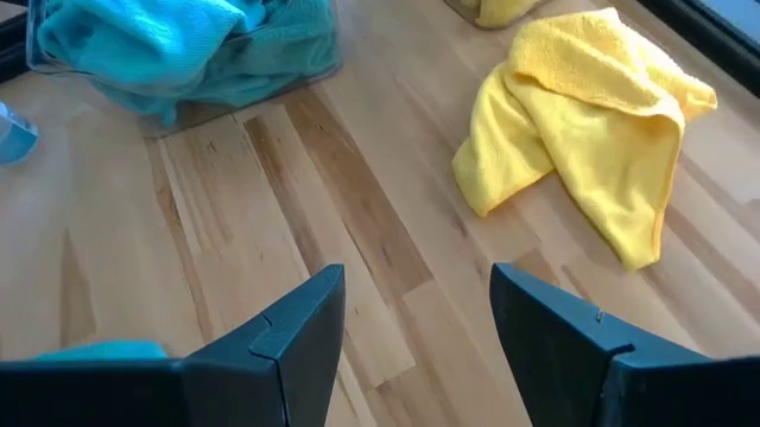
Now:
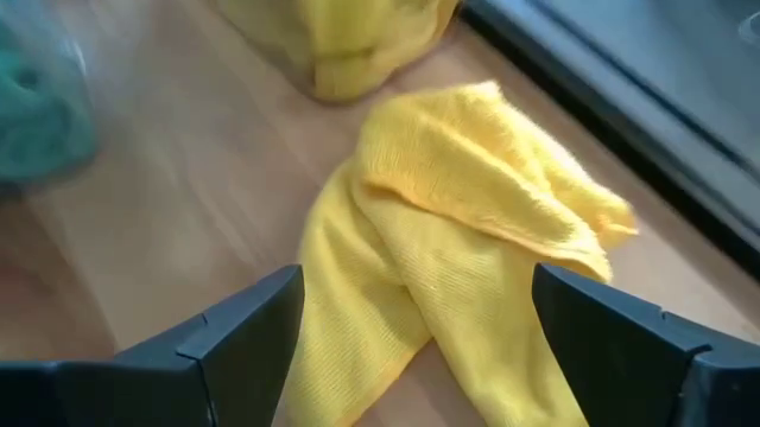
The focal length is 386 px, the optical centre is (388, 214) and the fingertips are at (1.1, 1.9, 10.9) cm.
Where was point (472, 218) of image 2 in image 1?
[587, 96]
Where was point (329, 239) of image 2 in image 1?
[492, 106]
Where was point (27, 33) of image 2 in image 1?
out of view
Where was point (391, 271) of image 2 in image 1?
[529, 127]
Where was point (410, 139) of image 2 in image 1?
[547, 46]
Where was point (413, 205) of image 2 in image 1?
[547, 89]
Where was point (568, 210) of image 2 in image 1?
[661, 90]
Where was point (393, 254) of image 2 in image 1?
[532, 117]
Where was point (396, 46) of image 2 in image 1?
out of view
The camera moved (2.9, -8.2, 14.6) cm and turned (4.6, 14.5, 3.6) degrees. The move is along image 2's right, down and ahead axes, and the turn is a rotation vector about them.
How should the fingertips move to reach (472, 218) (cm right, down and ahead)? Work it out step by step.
In image 1: (587, 96)
Lens distortion: small
Corrected for the turn = (587, 96) rotated by (-4.6, -14.5, -3.6) degrees = (467, 130)
Shift in y = 130 − 218 = -88 px
Pixels from centre = 130 − 214 = -84 px
Depth = (focal length × move down − pixels from centre × move ahead) ÷ shift = (386 × (-8.2) − (-84) × 14.6) ÷ (-88) = (-3165.2 − (-1226.4)) ÷ (-88) = -1938.8 ÷ (-88) = 22.0 cm
Right of the camera = (x − centre x) × depth ÷ focal length = (472 − 388) × 22.0 ÷ 386 = 4.8 cm
Down from the camera = (y − centre y) × depth ÷ focal length = (218 − 214) × 22.0 ÷ 386 = 0.2 cm
From the fingertips = (right, down, depth) − fingertips = (4.8, 0.2, 22.0) − (1.1, 1.9, 10.9) = (3.7, -1.7, 11.1) cm
Between the fingers? no
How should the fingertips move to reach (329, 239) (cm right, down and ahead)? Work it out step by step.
In image 1: (492, 106)
Lens distortion: small
Corrected for the turn = (492, 106) rotated by (-4.6, -14.5, -3.6) degrees = (385, 139)
Shift in y = 139 − 239 = -100 px
Pixels from centre = 139 − 214 = -75 px
Depth = (focal length × move down − pixels from centre × move ahead) ÷ shift = (386 × (-8.2) − (-75) × 14.6) ÷ (-100) = (-3165.2 − (-1095)) ÷ (-100) = -2070.2 ÷ (-100) = 20.7 cm
Right of the camera = (x − centre x) × depth ÷ focal length = (329 − 388) × 20.7 ÷ 386 = -3.2 cm
Down from the camera = (y − centre y) × depth ÷ focal length = (239 − 214) × 20.7 ÷ 386 = 1.3 cm
From the fingertips = (right, down, depth) − fingertips = (-3.2, 1.3, 20.7) − (1.1, 1.9, 10.9) = (-4.3, -0.6, 9.8) cm
Between the fingers? no
